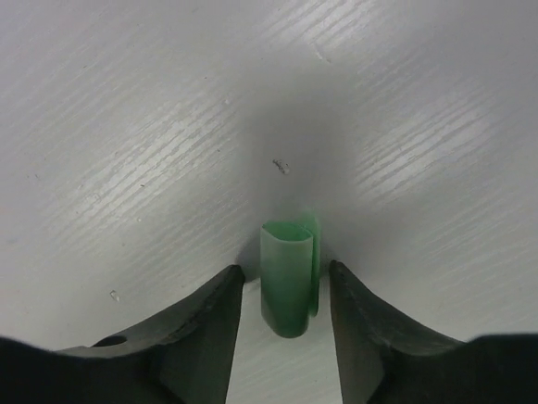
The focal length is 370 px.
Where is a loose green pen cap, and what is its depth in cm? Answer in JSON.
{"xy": [289, 272], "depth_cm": 13.0}
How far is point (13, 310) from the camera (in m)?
0.155
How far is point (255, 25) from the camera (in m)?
0.116
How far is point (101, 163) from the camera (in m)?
0.132
